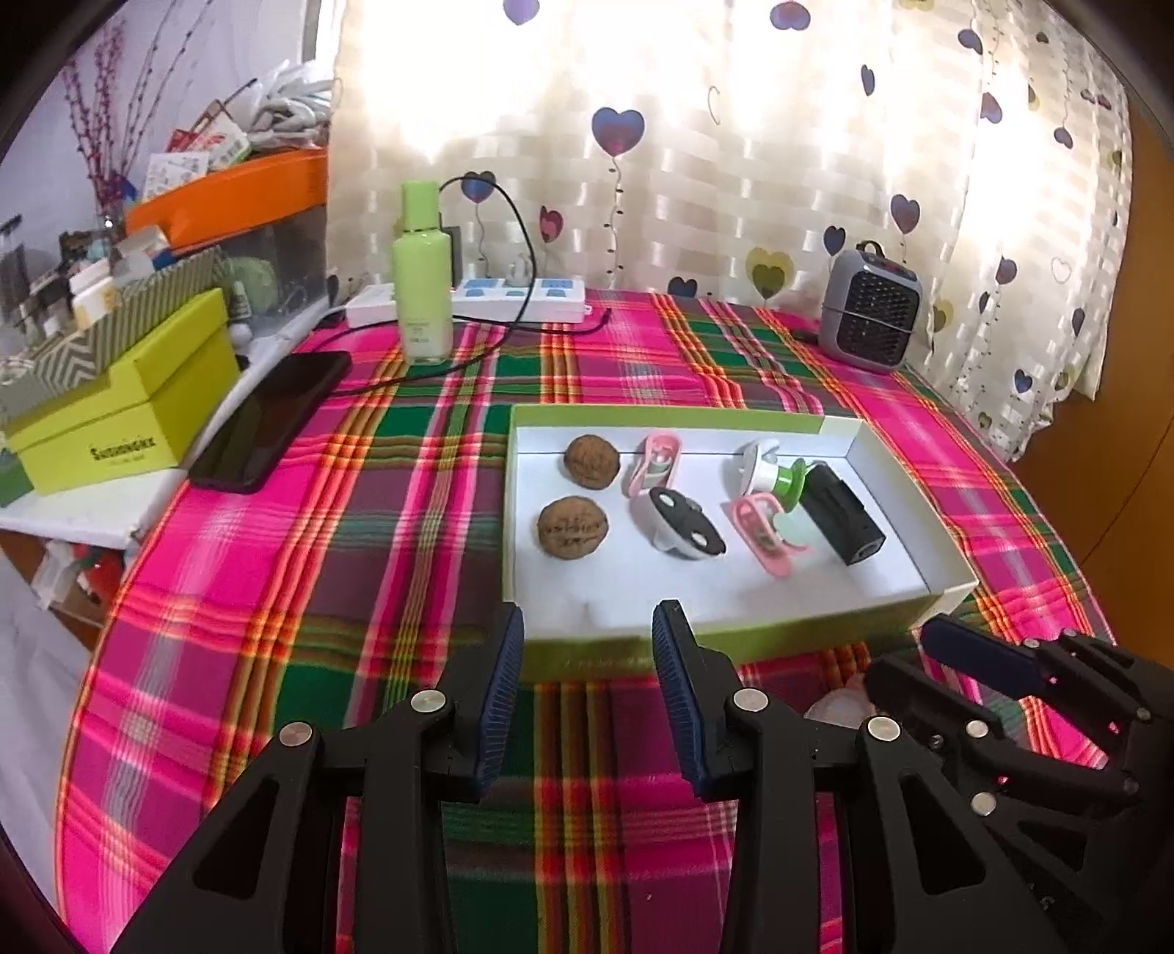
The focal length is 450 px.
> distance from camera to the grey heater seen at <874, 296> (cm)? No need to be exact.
Around 37 centimetres.
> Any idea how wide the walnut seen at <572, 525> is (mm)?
Around 31 millimetres, I'd say.
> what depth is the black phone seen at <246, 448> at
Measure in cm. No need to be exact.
The black phone seen at <246, 448> sits about 24 centimetres away.
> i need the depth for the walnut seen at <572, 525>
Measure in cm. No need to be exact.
20 centimetres from the camera.
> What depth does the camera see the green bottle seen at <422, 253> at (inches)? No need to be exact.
About 11 inches.
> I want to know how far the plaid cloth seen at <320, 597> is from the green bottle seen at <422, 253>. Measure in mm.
Estimated: 250 millimetres.
